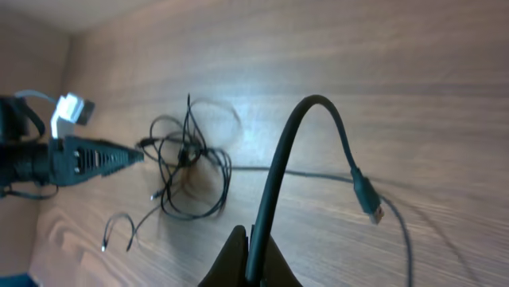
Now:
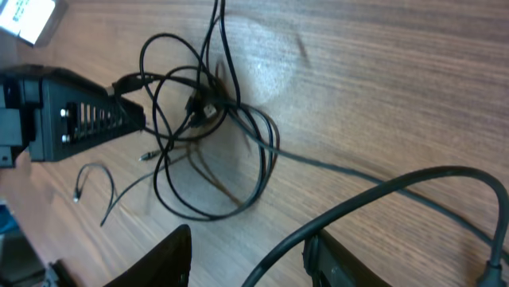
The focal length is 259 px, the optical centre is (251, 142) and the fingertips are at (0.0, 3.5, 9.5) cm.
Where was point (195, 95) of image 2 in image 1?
[182, 148]
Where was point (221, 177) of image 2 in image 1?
[202, 194]
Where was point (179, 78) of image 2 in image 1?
[172, 139]
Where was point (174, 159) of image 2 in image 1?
[173, 193]
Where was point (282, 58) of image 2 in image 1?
[226, 119]
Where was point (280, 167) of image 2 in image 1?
[234, 177]
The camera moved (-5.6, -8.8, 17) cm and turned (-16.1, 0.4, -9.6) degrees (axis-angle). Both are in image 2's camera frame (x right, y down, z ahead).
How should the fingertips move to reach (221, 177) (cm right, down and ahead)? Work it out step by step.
Same point in image 1: (202, 194)
Lens distortion: small
Corrected for the turn = (202, 194) rotated by (16.1, -0.4, 9.6) degrees = (199, 112)
Disparity in y = 112 - 177 = -65 px
Pixels from centre = 112 - 142 = -30 px
Depth = (focal length * move down - pixels from centre * move ahead) / disparity = (259 * (-8.8) - (-30) * 17) / (-65) = (-2279.2 - (-510)) / (-65) = -1769.2 / (-65) = 27.2 cm
Right of the camera = (x - centre x) * depth / focal length = (221 - 251) * 27.2 / 259 = -3.2 cm
Down from the camera = (y - centre y) * depth / focal length = (177 - 142) * 27.2 / 259 = 3.7 cm
From the fingertips = (right, down, depth) - fingertips = (-3.2, 3.7, 27.2) - (0.0, 3.5, 9.5) = (-3.2, 0.2, 17.7) cm
Would the fingertips close on that exact spot? no
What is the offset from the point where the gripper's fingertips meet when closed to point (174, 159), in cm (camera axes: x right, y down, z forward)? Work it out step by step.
Same point in image 1: (173, 193)
Lens distortion: small
Corrected for the turn = (173, 193) rotated by (16.1, -0.4, 9.6) degrees = (170, 106)
Disparity in y = 106 - 159 = -53 px
Pixels from centre = 106 - 142 = -36 px
Depth = (focal length * move down - pixels from centre * move ahead) / disparity = (259 * (-8.8) - (-36) * 17) / (-53) = (-2279.2 - (-612)) / (-53) = -1667.2 / (-53) = 31.5 cm
Right of the camera = (x - centre x) * depth / focal length = (174 - 251) * 31.5 / 259 = -9.4 cm
Down from the camera = (y - centre y) * depth / focal length = (159 - 142) * 31.5 / 259 = 2.1 cm
From the fingertips = (right, down, depth) - fingertips = (-9.4, 2.1, 31.5) - (0.0, 3.5, 9.5) = (-9.4, -1.4, 22.0) cm
Would the fingertips close on that exact spot? no
